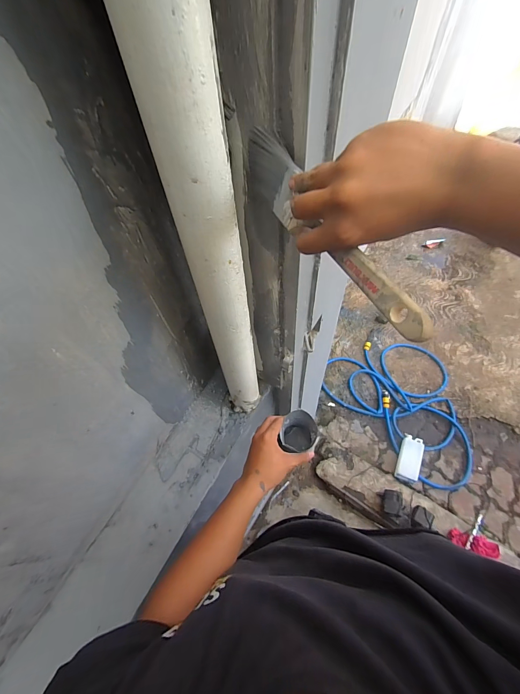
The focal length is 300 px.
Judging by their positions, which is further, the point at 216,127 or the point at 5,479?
the point at 5,479

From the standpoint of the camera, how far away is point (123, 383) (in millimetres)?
527

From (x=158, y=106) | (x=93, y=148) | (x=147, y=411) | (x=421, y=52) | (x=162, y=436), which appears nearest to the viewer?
(x=158, y=106)

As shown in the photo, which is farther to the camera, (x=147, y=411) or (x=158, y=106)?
(x=147, y=411)

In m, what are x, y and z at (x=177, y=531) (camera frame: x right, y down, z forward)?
(-0.188, 0.418, 0.688)

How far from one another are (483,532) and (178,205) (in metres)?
1.724

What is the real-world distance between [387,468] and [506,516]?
51.8 cm

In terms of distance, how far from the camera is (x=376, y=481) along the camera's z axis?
1.441 m

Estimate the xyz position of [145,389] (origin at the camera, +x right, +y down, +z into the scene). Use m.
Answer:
(-0.225, 0.083, 0.593)

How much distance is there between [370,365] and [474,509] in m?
0.826

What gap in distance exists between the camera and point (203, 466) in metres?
0.758

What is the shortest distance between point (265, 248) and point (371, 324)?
1695mm

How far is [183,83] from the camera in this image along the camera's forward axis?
0.237 meters

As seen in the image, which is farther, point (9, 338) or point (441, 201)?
point (9, 338)

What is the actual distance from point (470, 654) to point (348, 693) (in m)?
0.081

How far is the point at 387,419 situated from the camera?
1.620 m

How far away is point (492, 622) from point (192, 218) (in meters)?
0.432

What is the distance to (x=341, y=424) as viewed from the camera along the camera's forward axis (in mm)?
1640

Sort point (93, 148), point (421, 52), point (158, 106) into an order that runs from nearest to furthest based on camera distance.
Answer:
point (158, 106), point (93, 148), point (421, 52)

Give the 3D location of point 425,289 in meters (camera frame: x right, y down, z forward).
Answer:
(1.153, -0.397, 2.103)

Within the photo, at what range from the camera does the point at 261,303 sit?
0.566 meters

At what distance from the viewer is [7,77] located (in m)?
0.252

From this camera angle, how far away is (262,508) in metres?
1.429
